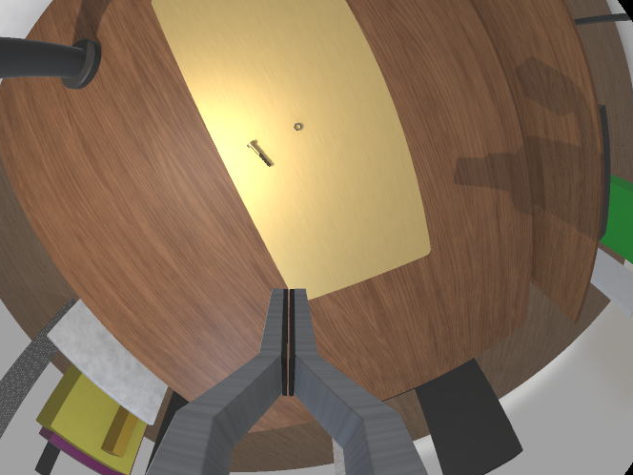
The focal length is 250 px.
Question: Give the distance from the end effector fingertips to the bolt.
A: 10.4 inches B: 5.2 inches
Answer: A

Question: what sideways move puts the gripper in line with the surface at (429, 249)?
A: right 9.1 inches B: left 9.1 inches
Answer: A

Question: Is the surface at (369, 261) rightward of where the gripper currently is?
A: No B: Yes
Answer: B

